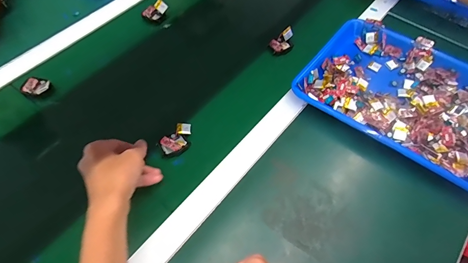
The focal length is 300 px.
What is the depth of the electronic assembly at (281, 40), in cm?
57.3
